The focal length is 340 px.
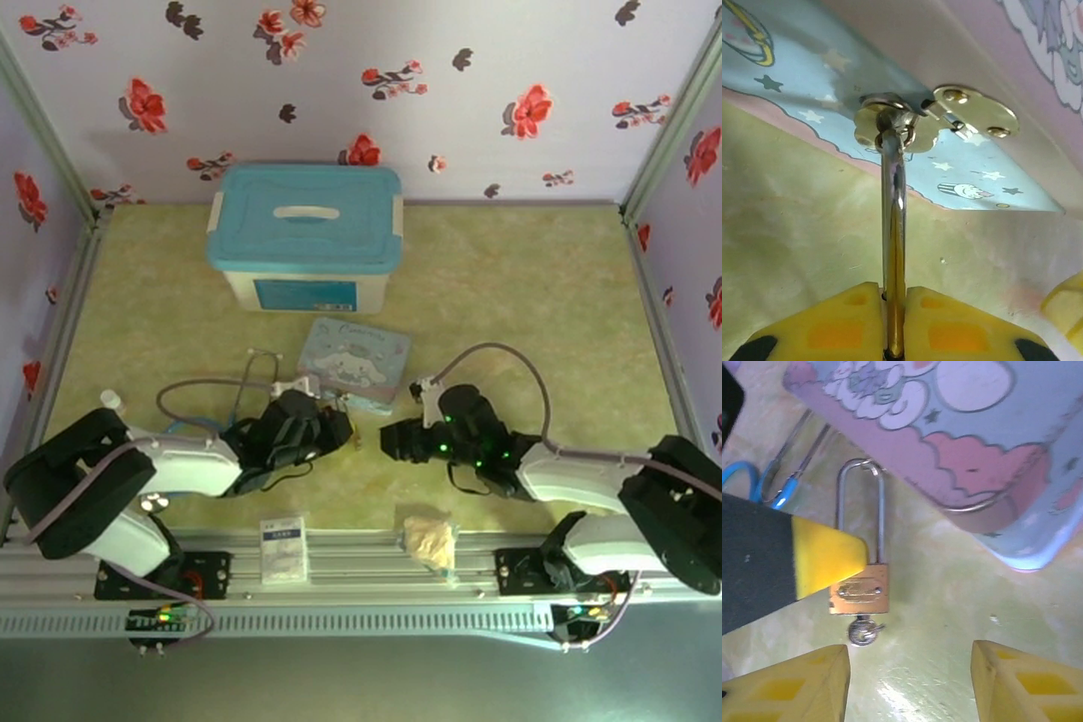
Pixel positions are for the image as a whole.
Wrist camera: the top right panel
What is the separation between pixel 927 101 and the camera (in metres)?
0.069

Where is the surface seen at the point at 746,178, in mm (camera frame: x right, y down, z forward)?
(-45, -1, 96)

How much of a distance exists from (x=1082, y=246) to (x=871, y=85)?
30.8 cm

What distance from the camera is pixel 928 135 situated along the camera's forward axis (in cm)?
8.1

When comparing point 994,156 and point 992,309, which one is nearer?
point 994,156

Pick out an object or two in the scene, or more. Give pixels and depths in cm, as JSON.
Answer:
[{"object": "shackle", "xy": [892, 220], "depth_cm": 7.4}, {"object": "brass clasp", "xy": [976, 113], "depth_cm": 6.5}]

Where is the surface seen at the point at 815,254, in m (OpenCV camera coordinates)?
(-0.029, 0.025, 0.111)

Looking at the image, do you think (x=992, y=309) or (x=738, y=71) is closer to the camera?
(x=738, y=71)

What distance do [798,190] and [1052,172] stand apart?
0.075 metres

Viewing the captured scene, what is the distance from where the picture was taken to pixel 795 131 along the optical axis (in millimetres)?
102

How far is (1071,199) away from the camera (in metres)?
0.101

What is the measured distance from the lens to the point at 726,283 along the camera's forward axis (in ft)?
0.296

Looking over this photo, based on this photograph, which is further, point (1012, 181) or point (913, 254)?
point (913, 254)

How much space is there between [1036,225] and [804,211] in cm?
18.3

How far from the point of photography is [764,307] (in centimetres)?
9.8

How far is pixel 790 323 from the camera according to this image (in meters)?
0.069

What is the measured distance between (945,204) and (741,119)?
91 millimetres

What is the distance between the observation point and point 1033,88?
0.201 ft
